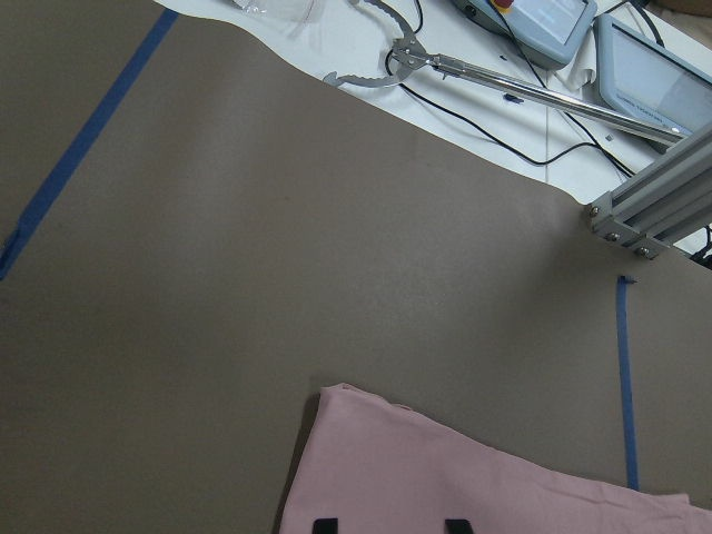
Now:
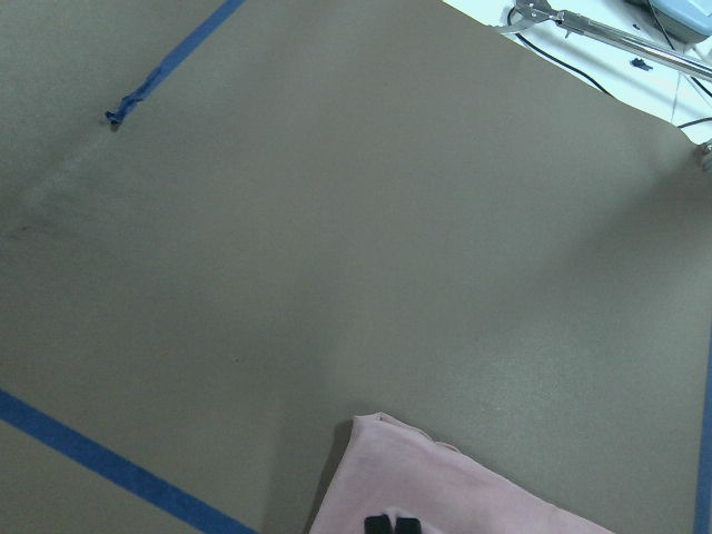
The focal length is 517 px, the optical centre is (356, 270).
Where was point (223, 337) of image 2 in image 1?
out of view
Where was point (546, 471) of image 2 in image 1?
out of view
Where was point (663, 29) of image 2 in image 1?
[527, 58]
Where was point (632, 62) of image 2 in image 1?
[505, 97]
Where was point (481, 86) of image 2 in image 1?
[382, 177]
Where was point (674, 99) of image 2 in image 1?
[546, 130]
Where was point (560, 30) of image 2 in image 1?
[437, 73]
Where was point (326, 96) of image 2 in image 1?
[225, 221]
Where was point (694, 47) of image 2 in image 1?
[555, 73]
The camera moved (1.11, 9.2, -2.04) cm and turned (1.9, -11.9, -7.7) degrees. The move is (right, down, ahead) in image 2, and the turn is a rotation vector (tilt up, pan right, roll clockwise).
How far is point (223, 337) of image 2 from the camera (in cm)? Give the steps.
Match in image 1: out of view, so can't triangulate
Depth ≈ 26.2 cm
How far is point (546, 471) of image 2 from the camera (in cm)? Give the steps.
Match in image 1: out of view, so can't triangulate
Depth ≈ 27.5 cm
